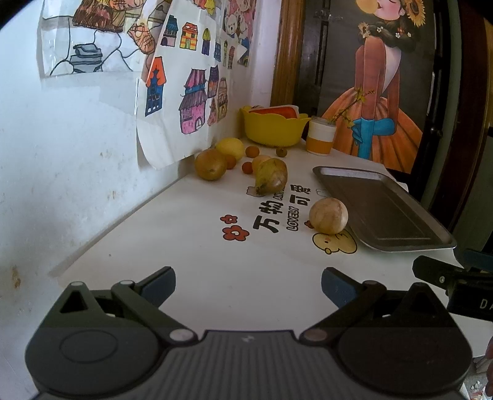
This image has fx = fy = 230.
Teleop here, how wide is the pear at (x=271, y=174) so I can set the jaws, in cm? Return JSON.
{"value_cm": 5.2}
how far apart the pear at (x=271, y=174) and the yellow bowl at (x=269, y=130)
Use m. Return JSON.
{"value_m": 0.295}
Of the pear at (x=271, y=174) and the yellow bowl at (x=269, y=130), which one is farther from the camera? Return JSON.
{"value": "yellow bowl"}
